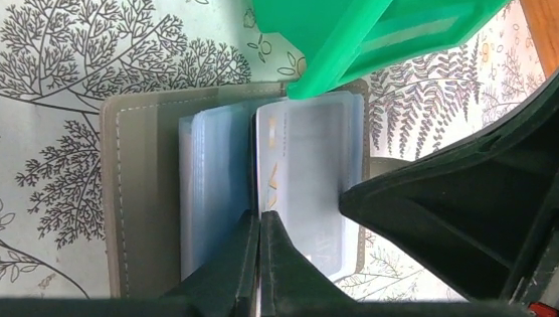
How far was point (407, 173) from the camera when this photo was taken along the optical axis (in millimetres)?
178

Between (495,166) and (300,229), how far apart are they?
0.083m

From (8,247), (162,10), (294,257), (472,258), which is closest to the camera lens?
(294,257)

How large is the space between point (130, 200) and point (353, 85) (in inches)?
5.05

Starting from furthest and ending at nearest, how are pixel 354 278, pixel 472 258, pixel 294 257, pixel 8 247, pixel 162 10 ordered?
pixel 354 278 → pixel 472 258 → pixel 162 10 → pixel 8 247 → pixel 294 257

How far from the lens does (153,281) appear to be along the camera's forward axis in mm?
146

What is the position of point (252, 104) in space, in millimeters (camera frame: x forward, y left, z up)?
(155, 10, 19)

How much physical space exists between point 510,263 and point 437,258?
3.2cm

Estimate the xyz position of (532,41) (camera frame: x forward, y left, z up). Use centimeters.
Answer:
(36.9, -21.3, 9.8)

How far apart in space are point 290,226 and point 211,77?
7.2 cm

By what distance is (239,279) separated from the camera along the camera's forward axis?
0.284 ft

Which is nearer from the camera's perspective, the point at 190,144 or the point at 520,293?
the point at 190,144

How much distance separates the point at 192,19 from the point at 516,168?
0.409ft

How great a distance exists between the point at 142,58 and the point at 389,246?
0.183m

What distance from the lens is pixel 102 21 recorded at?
0.445ft

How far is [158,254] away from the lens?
145 millimetres

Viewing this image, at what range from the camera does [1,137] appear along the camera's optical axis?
121 millimetres

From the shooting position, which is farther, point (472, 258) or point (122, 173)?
point (472, 258)

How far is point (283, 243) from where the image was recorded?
11.1 centimetres

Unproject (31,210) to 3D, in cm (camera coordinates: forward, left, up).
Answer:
(12.8, 7.6, -1.6)

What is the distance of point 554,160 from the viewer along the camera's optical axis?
0.139 m

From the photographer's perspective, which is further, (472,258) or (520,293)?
(472,258)

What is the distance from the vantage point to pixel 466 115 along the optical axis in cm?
30.6
